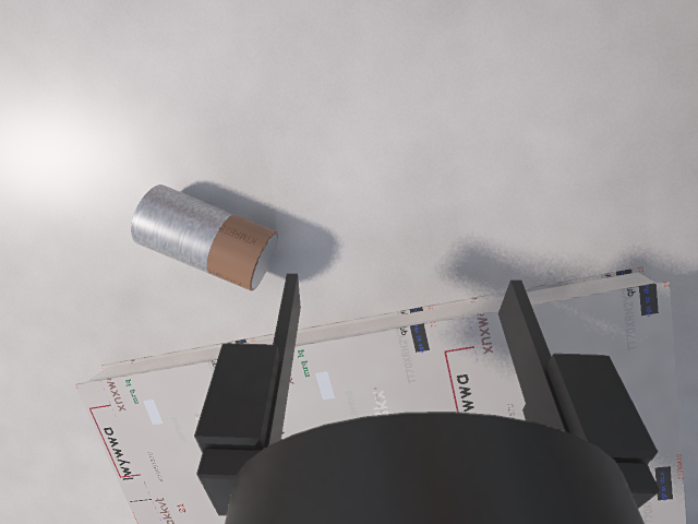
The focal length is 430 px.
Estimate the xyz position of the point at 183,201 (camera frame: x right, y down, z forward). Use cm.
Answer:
(-6.4, -2.3, 16.5)

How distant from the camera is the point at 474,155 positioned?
0.164 metres

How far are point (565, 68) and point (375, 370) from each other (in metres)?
0.132

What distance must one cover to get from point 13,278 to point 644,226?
277 mm

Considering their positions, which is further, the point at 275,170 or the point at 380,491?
the point at 275,170

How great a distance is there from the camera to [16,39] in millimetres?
174

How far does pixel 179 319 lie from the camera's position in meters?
0.200

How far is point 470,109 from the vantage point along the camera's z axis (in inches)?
6.29

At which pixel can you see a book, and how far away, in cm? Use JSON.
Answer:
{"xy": [394, 379], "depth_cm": 17.4}

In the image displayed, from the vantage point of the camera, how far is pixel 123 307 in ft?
0.664

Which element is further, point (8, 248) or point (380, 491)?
point (8, 248)

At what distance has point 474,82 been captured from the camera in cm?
15.7

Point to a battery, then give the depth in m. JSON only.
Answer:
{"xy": [203, 236], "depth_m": 0.160}

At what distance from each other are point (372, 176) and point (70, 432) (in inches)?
8.20

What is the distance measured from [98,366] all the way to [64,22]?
15.3cm

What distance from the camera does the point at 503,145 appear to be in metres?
0.162

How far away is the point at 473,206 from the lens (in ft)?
0.555

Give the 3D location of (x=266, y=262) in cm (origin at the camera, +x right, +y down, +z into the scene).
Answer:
(-3.4, 0.0, 17.7)
